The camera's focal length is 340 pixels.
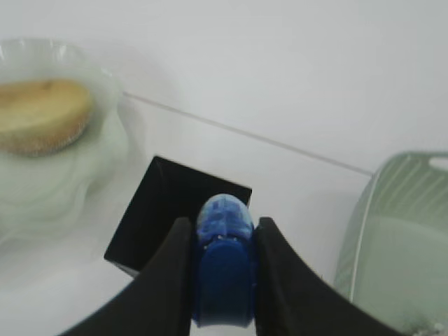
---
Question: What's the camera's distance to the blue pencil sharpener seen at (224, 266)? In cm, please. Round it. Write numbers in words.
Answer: Ten centimetres

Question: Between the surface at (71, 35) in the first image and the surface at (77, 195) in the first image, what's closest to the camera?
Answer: The surface at (77, 195) in the first image

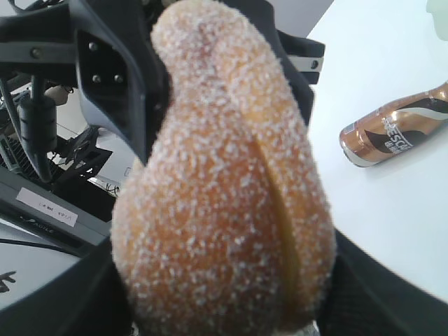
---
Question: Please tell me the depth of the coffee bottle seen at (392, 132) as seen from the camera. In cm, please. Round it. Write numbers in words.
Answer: Thirty-nine centimetres

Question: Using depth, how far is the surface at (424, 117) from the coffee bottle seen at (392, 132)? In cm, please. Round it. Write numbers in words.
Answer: Four centimetres

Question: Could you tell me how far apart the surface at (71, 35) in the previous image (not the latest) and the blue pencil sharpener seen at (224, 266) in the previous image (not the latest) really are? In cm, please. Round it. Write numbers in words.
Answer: Forty-three centimetres

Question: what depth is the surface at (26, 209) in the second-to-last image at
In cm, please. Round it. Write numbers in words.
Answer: Thirty-three centimetres

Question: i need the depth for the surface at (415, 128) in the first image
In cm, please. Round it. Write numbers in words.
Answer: Thirty-seven centimetres

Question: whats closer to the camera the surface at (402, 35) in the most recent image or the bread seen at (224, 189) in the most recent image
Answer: The bread seen at (224, 189) in the most recent image

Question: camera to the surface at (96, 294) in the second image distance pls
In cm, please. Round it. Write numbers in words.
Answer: Eight centimetres

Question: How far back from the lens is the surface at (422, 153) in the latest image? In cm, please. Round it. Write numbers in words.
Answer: Forty-one centimetres

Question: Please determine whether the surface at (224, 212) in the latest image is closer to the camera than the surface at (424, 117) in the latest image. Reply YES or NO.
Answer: YES

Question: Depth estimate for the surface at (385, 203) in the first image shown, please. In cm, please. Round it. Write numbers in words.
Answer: Thirty-two centimetres

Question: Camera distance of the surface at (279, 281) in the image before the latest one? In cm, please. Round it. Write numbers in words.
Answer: Eight centimetres

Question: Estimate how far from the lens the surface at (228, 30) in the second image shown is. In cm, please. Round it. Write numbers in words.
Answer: Eight centimetres

